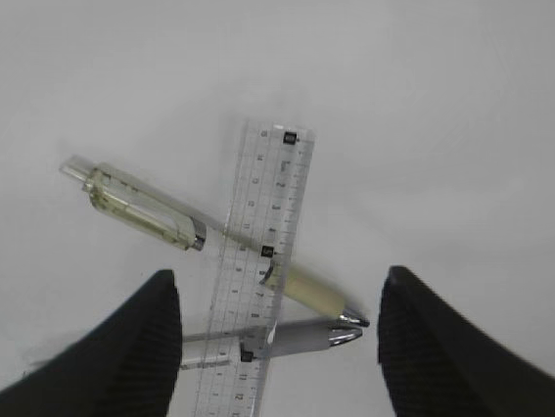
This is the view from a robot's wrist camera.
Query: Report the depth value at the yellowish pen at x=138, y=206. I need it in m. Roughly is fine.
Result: 0.20
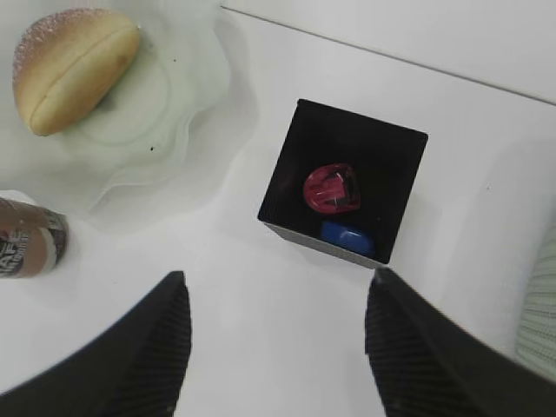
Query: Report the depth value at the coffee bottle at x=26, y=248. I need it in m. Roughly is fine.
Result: 0.31
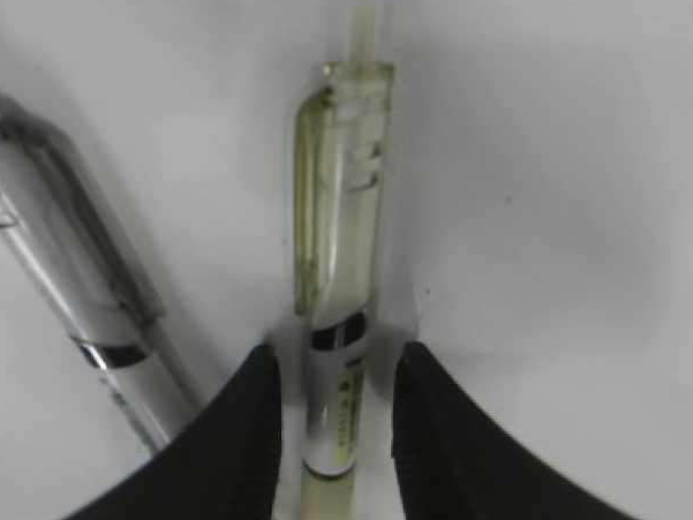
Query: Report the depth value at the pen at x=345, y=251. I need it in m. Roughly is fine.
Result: 0.10
